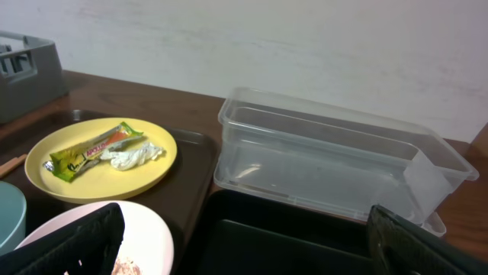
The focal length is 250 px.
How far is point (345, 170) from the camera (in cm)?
31.6
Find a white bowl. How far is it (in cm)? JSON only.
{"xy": [146, 247], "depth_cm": 23.2}
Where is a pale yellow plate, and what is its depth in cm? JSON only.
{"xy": [104, 183], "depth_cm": 31.5}
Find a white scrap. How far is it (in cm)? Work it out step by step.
Location: (133, 157)
Opposite edges: (110, 160), (164, 150)
Apparent span = sqrt((164 - 110)^2 + (160 - 150)^2) = 55 px
Real span ≈ 7.5 cm
Distance = focal length * real span / apparent span = 250 * 7.5 / 55 = 34.1 cm
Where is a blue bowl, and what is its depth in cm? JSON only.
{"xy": [12, 198], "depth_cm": 23.1}
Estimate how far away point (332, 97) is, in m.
0.600
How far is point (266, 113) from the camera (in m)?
0.412
